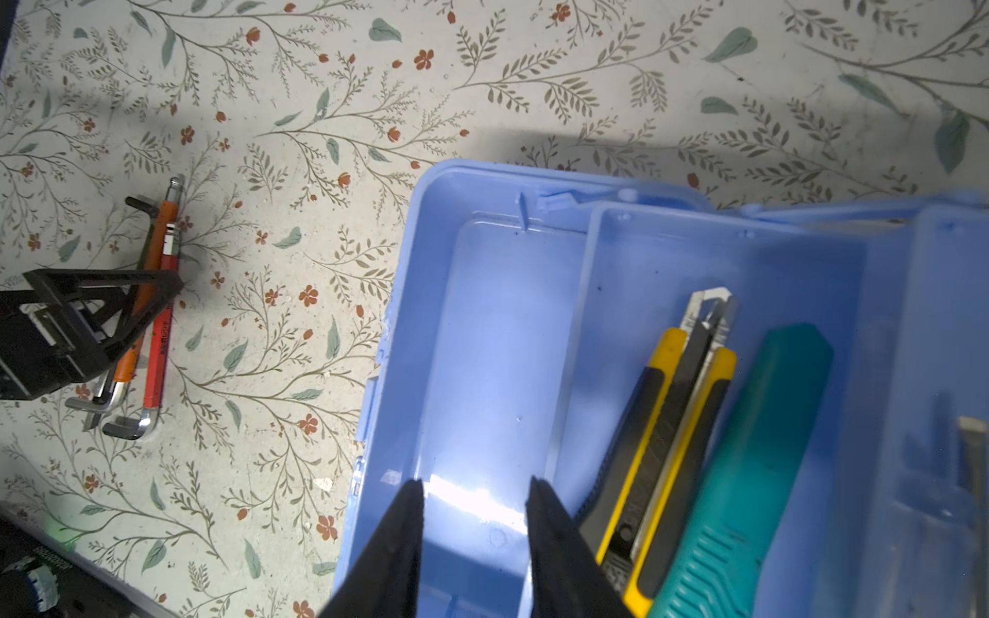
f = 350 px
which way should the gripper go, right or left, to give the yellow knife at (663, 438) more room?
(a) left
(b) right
(a) left
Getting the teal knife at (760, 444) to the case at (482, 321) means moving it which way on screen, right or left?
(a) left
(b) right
(a) left
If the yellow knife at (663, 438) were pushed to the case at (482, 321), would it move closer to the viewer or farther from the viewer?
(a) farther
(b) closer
(a) farther
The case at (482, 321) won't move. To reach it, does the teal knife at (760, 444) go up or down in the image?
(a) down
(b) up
(b) up
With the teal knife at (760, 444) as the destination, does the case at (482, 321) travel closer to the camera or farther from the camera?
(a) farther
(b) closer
(b) closer
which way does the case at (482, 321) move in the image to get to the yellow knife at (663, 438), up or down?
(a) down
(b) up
(a) down
